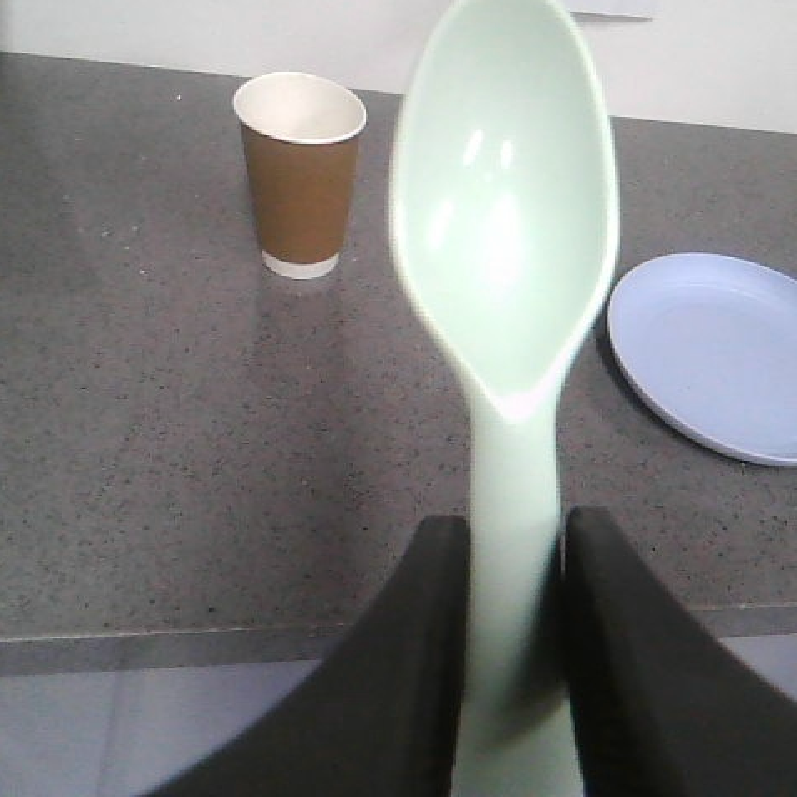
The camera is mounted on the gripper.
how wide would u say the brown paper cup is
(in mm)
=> around 75mm
